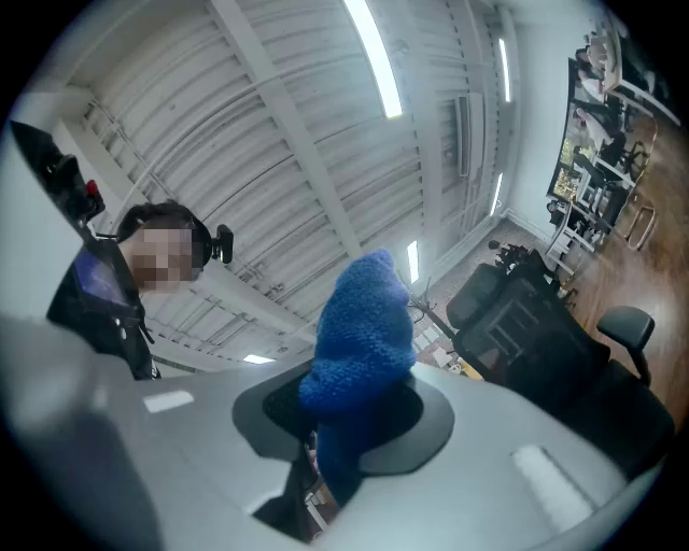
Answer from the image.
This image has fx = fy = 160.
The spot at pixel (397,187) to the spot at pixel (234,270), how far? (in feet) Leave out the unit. 8.2
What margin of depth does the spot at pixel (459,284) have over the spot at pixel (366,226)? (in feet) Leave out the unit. 3.2
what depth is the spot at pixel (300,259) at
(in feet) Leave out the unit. 7.3
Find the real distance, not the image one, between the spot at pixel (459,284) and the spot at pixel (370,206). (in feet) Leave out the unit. 9.3
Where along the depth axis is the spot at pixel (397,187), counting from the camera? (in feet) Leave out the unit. 7.1
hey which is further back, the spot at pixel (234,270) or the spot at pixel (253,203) spot at pixel (234,270)
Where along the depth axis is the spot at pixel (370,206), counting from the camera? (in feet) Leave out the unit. 7.1
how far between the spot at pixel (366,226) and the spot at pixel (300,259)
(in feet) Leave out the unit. 3.5
